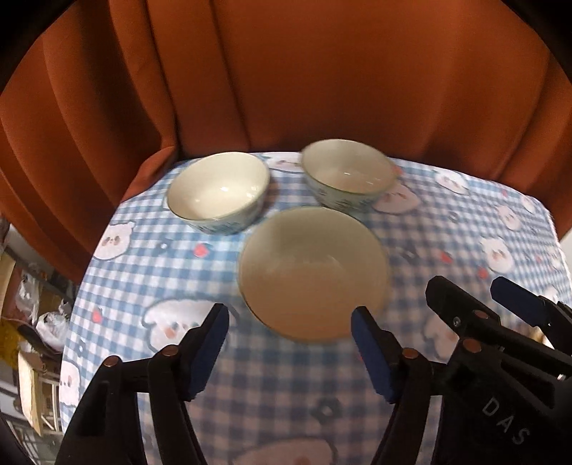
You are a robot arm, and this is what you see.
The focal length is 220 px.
The spot at pixel (129, 189) sits deeper in the scene than the spot at pixel (320, 179), by 0.045 meters.
The spot at pixel (296, 200) sits deeper in the scene than the spot at pixel (236, 162), by 0.043 meters.
From where the picture was taken, the spot at pixel (463, 214) is about 0.302 meters away.
The scene depth at the spot at pixel (212, 180) is 0.278 meters.
